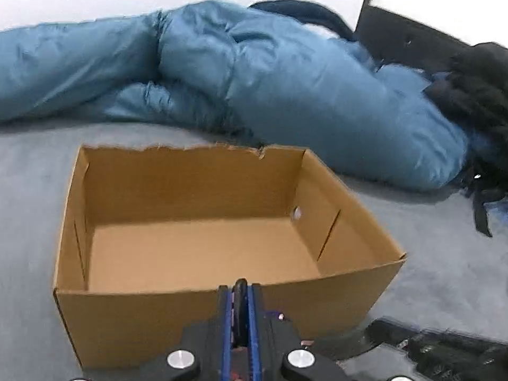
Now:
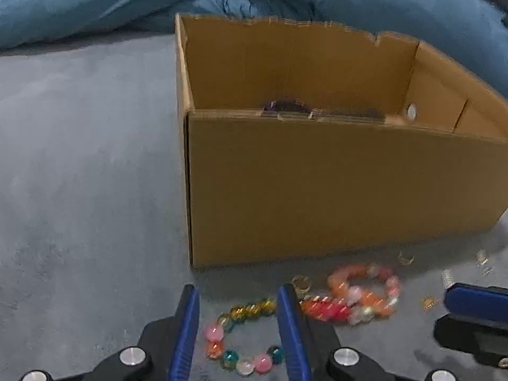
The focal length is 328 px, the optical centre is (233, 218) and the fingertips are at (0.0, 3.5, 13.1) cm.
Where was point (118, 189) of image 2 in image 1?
[33, 296]
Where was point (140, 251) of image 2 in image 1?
[47, 352]
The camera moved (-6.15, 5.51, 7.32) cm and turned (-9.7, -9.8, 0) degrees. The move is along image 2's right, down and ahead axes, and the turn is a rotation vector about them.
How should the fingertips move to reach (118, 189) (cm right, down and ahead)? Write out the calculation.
Match in image 1: (33, 296)
Lens distortion: too large to triangulate
Estimated depth ≈ 25.9 cm
Right of the camera ≈ -9.5 cm
Down from the camera ≈ -2.4 cm
From the fingertips = (right, down, depth) − fingertips = (-9.5, -2.4, 25.9) − (0.0, 3.5, 13.1) = (-9.5, -5.9, 12.8) cm
Is that point where the fingertips would close? no
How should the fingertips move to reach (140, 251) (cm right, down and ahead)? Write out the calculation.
Match in image 1: (47, 352)
Lens distortion: too large to triangulate
Estimated depth ≈ 21.7 cm
Right of the camera ≈ -6.4 cm
Down from the camera ≈ 2.2 cm
From the fingertips = (right, down, depth) − fingertips = (-6.4, 2.2, 21.7) − (0.0, 3.5, 13.1) = (-6.4, -1.3, 8.6) cm
Is that point where the fingertips would close? no
